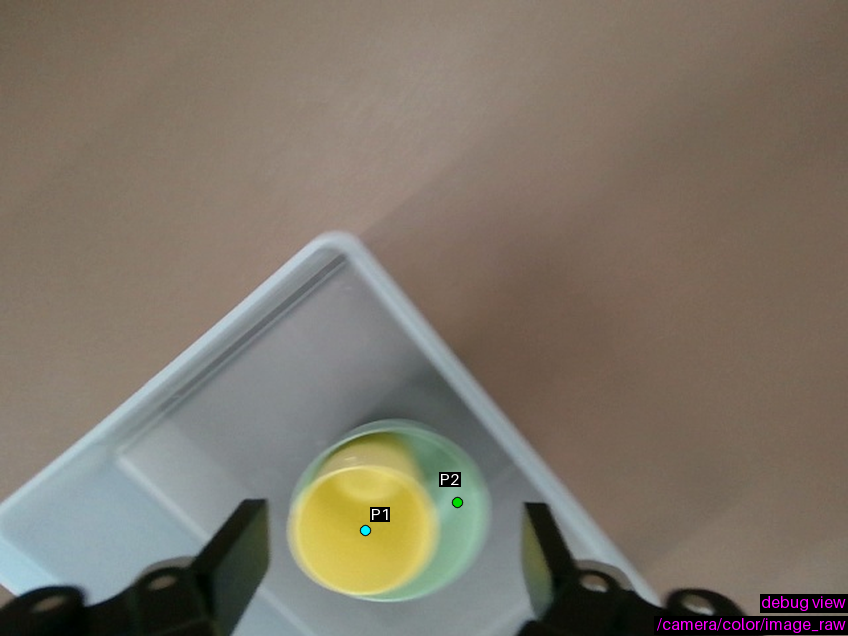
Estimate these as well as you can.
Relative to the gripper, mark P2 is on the right.
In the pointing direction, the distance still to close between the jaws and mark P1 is 13 centimeters.
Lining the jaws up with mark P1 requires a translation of 3 centimeters to the left and 7 centimeters down.
